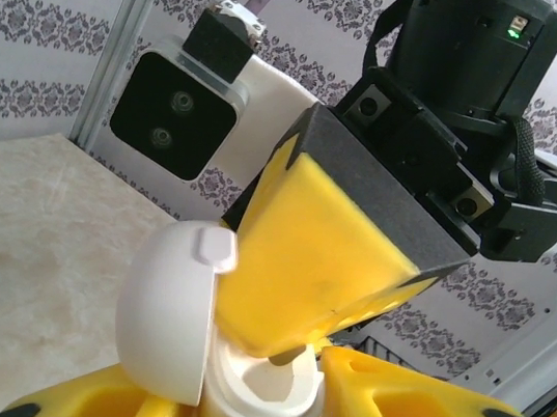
Query: Range to the lid @ (166, 322) in millimetres?
Result: 63
Query: How far back from the lens is pixel (484, 73) in millimetres?
Result: 180
Query: Which has the lower depth value, pixel (246, 52) or the white case @ (259, 405)?
Result: white case @ (259, 405)
Query: Which of pixel (409, 345) or pixel (440, 43) is the shorter distance from the camera?
Result: pixel (440, 43)
Query: Quick sanity check: pixel (458, 334) more than 300 millimeters out from the camera? Reply YES or NO.
Result: YES
Query: How much distance separates the camera from pixel (188, 7) in millimetres?
Result: 747
